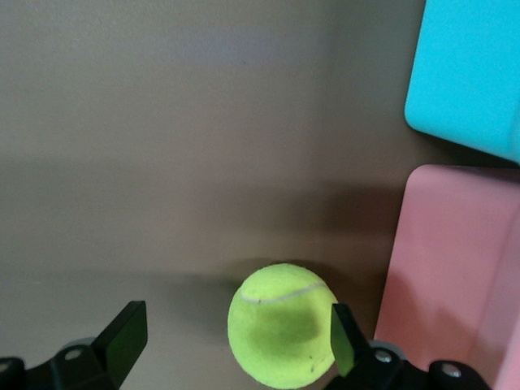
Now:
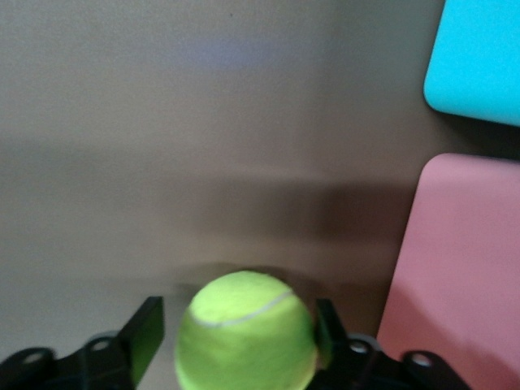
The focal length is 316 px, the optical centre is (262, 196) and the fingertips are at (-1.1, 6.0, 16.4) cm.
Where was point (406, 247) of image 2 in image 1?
[399, 240]
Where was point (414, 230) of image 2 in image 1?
[404, 226]
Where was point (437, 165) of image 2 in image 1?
[419, 174]
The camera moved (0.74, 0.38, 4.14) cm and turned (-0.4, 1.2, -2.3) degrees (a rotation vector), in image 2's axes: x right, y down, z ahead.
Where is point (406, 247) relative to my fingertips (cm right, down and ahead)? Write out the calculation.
Match in image 1: (399, 240)
Lens distortion: small
Corrected for the turn = (399, 240) rotated by (0.4, -1.2, 2.3) degrees = (389, 243)
Shift in x = 389 - 406 = -17 px
Pixels from centre = 389 - 262 = 127 px
Depth = (focal length × move right - pixels from centre × move ahead) / shift = (316 × 0.74 - 127 × 4.14) / (-17) = (233.84 - 525.78) / (-17) = -291.94 / (-17) = 17.2 cm
Right of the camera = (x - centre x) × depth / focal length = (406 - 262) × 17.2 / 316 = 7.8 cm
Down from the camera = (y - centre y) × depth / focal length = (247 - 196) × 17.2 / 316 = 2.8 cm
From the fingertips = (right, down, depth) - fingertips = (7.8, 2.8, 17.2) - (-1.1, 6.0, 16.4) = (8.9, -3.2, 0.8) cm
Between the fingers? no
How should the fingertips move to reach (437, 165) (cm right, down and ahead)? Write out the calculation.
Match in image 1: (419, 174)
Lens distortion: small
Corrected for the turn = (419, 174) rotated by (0.4, -1.2, 2.3) degrees = (412, 178)
Shift in x = 412 - 437 = -25 px
Pixels from centre = 412 - 262 = 150 px
Depth = (focal length × move right - pixels from centre × move ahead) / shift = (316 × 0.74 - 150 × 4.14) / (-25) = (233.84 - 621) / (-25) = -387.16 / (-25) = 15.5 cm
Right of the camera = (x - centre x) × depth / focal length = (437 - 262) × 15.5 / 316 = 8.6 cm
Down from the camera = (y - centre y) × depth / focal length = (165 - 196) × 15.5 / 316 = -1.5 cm
From the fingertips = (right, down, depth) - fingertips = (8.6, -1.5, 15.5) - (-1.1, 6.0, 16.4) = (9.7, -7.5, -0.9) cm
Between the fingers? no
